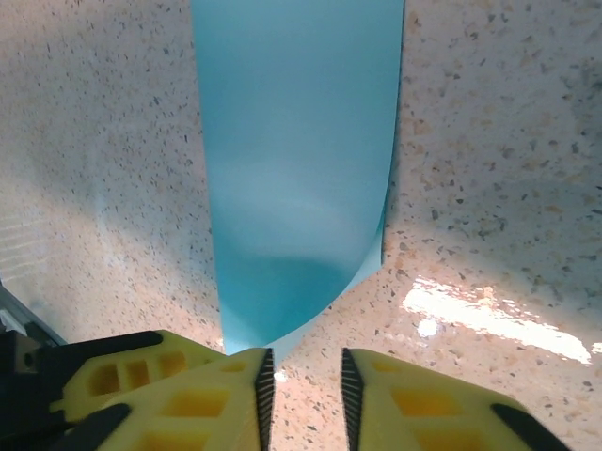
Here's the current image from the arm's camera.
<question>Could you estimate how far point (29, 161) is from the camera?</question>
<answer>0.347 m or so.</answer>
<question>Can you estimate how far point (177, 116) is from point (349, 288)?</question>
<answer>roughly 0.121 m</answer>
<question>What distance is there between point (55, 122) and point (496, 124)?</question>
<answer>The distance is about 0.314 m.</answer>
<question>Please report the distance between the lens and point (565, 40).</question>
<answer>I'd say 0.085 m.</answer>
<question>Tell me if point (496, 124) is farther away than point (349, 288). Answer yes or no.</question>
<answer>No</answer>
<question>If you measured from the camera, how much farther would point (177, 116) be than point (245, 365)?</question>
<answer>Looks like 0.106 m.</answer>
<question>Guess how far point (55, 122) is from the lens.</question>
<answer>Roughly 0.285 m from the viewpoint.</answer>
<question>How far does point (245, 365) sit from point (565, 40)?</question>
<answer>0.104 m or so.</answer>
